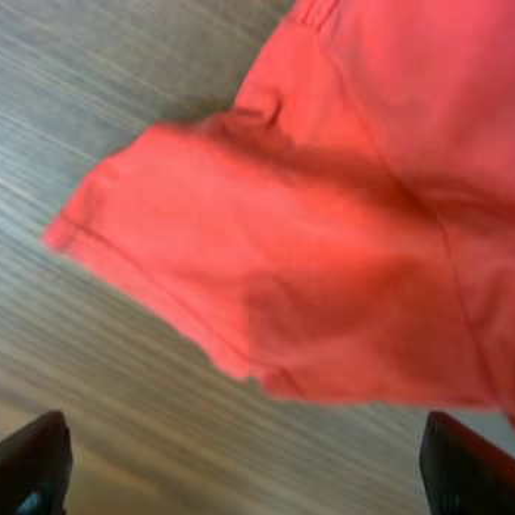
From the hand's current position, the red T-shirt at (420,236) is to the right.
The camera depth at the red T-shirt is 7.8 in.
